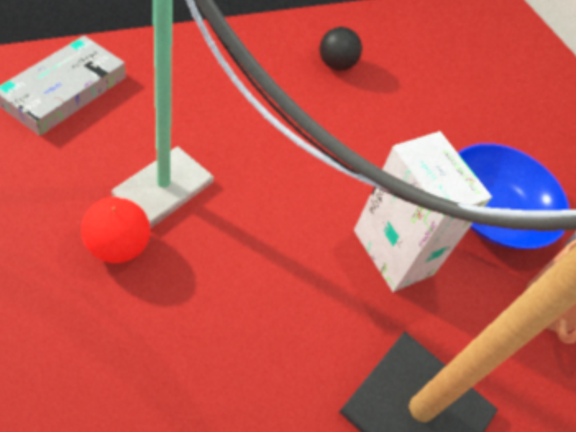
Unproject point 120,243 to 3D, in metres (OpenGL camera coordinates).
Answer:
(-0.179, -0.030, -0.642)

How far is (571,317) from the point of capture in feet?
2.30

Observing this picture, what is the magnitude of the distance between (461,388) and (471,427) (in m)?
0.12

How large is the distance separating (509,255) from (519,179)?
0.407 ft

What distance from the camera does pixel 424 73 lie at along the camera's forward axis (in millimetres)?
966

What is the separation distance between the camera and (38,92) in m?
0.77

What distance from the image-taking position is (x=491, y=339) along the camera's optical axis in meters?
0.47

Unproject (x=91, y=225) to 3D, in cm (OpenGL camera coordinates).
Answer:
(-21.1, -1.0, -64.2)

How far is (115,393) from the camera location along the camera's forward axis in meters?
0.61

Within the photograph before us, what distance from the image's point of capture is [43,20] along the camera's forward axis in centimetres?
103.6

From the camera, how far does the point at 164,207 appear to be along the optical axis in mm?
722

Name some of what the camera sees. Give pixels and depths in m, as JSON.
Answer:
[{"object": "ball", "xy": [340, 48], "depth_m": 0.881}, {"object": "box", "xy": [414, 230], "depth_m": 0.644}]

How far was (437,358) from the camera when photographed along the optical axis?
2.198ft
